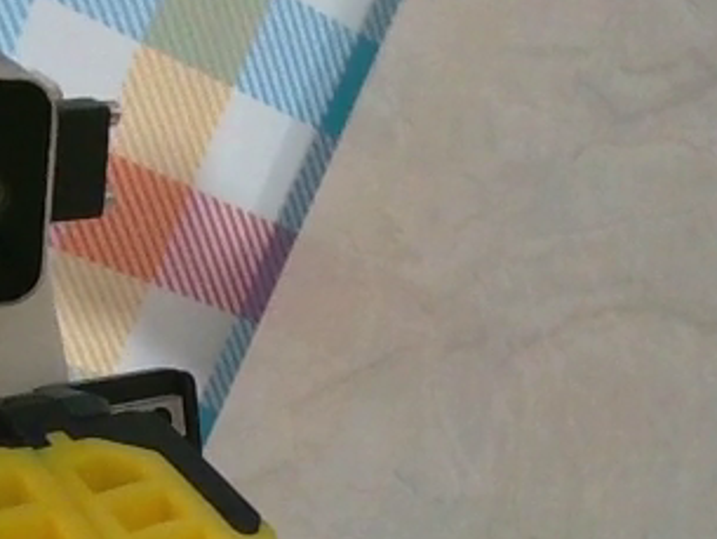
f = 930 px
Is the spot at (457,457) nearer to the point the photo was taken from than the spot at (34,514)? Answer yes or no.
No
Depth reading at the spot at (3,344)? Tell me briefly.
Close to 16.8 cm.
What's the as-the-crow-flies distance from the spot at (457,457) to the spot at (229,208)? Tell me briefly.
It comes to 34.5 cm.
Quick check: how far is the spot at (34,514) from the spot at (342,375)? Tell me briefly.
That's roughly 50.7 cm.
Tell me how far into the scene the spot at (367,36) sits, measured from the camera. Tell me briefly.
Looks like 81.2 cm.
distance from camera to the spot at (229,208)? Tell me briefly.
About 78.0 cm.
